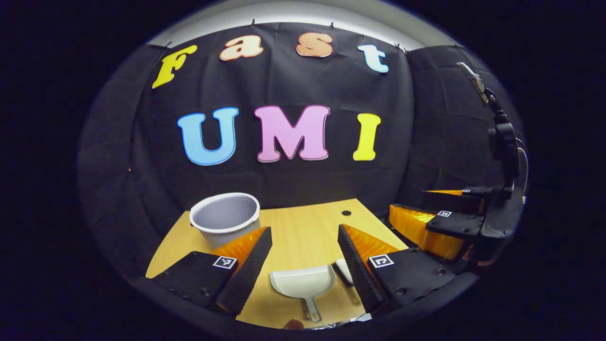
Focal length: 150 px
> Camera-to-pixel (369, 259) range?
Roughly 0.067m
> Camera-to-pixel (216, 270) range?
Roughly 0.053m
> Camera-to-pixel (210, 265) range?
Roughly 0.055m
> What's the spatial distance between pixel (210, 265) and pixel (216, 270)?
Roughly 0.006m
